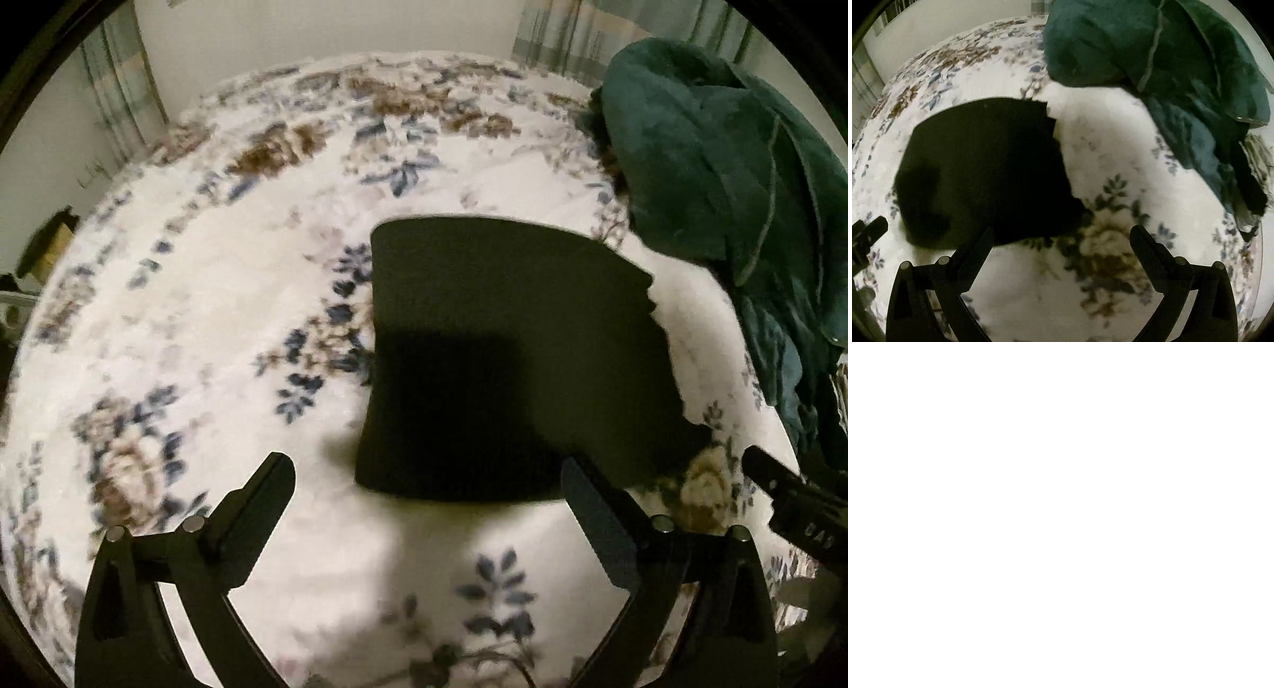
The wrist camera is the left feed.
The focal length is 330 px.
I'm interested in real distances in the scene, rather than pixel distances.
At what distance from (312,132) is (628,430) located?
20.95 inches

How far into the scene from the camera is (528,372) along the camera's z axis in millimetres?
242

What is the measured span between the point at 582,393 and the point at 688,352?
0.158 metres

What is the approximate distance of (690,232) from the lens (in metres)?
0.269

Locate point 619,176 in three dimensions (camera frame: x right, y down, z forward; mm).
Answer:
(289, -277, 367)

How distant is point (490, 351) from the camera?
0.247 metres

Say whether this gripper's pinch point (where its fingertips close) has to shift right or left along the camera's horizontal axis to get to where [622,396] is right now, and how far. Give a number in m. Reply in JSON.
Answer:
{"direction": "right", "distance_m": 0.166}

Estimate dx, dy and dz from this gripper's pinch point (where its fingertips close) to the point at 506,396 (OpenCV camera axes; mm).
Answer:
(59, -8, 103)

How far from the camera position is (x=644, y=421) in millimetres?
233

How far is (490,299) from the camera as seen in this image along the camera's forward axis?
266 mm

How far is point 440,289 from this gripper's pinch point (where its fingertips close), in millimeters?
167

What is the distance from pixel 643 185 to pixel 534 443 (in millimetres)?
339

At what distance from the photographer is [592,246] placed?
299 mm

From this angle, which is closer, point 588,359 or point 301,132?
point 588,359

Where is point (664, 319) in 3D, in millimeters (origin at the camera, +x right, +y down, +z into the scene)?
(253, -44, 276)

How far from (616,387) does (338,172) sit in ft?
1.215

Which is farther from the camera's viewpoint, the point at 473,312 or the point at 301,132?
the point at 301,132

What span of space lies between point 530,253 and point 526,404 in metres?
0.148

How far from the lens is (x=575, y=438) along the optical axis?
0.224 m

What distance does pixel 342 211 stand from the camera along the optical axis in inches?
11.85

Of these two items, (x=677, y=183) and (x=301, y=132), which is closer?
(x=677, y=183)

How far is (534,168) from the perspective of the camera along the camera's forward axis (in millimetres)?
348

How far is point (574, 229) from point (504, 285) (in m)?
0.129

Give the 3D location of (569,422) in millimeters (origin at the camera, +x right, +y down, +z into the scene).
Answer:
(109, 48, 229)

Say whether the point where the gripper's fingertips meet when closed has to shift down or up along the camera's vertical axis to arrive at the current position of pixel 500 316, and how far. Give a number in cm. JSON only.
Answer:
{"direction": "up", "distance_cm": 7.1}
